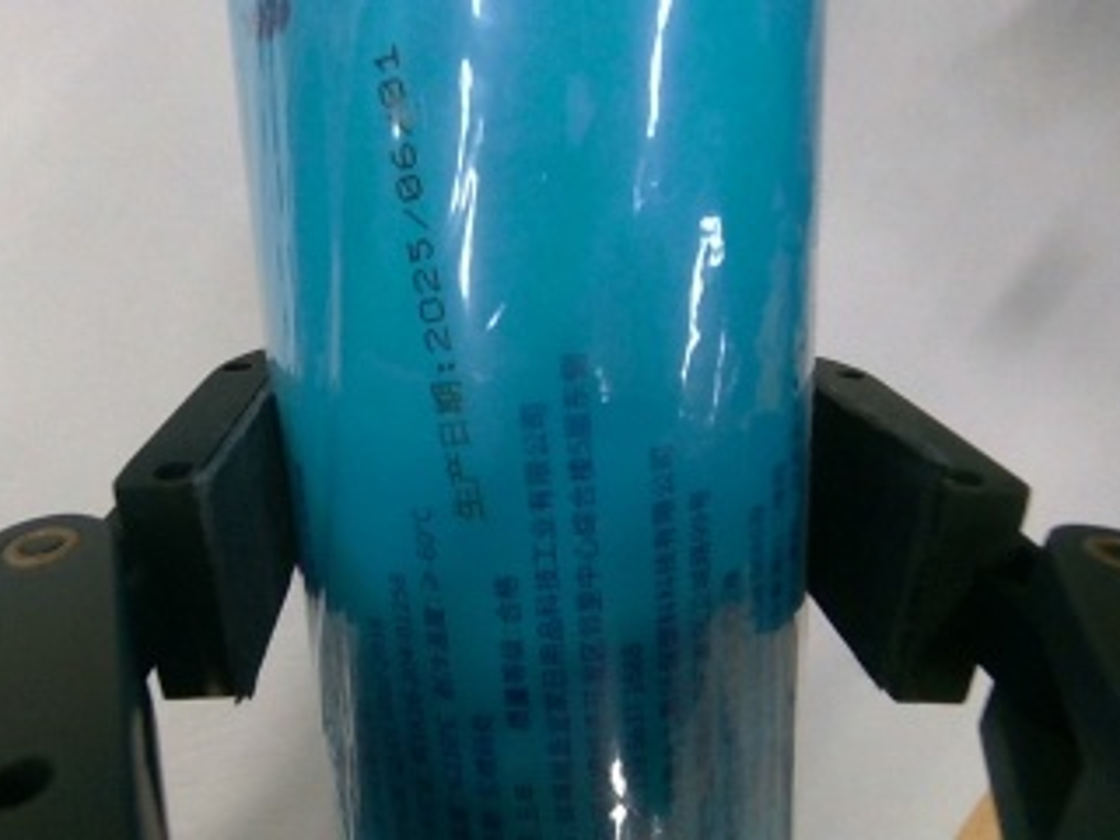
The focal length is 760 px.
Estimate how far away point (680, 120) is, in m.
0.063
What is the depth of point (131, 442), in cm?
18.2
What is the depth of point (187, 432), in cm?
8.1
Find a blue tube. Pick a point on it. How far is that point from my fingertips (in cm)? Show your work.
Where the fingertips would meet: at (520, 387), depth ≈ 10.8 cm
Blue tube: at (530, 162), depth ≈ 6.2 cm
Forward = object depth − fingertip depth = 6.2 − 10.8 = -4.6 cm
Right of the fingertips ≈ -0.1 cm
Down from the fingertips ≈ -1.6 cm
Distance = √(forward² + right² + down²) = √((-4.6)² + (-0.1)² + (-1.6)²) = 4.9 cm
